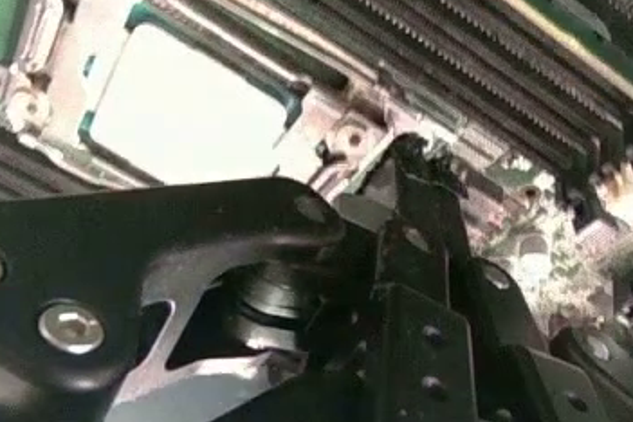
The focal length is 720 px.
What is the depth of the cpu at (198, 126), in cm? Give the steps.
Actual span: about 4.1 cm
Edge pixels: (112, 75), (267, 167)
Apparent span = sqrt((267 - 112)^2 + (167 - 75)^2) = 180 px
Distance = focal length * actual span / apparent span = 720 * 4.1 / 180 = 16.4 cm
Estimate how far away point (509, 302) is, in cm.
11.7
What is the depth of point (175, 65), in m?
0.159
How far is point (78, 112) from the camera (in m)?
0.176
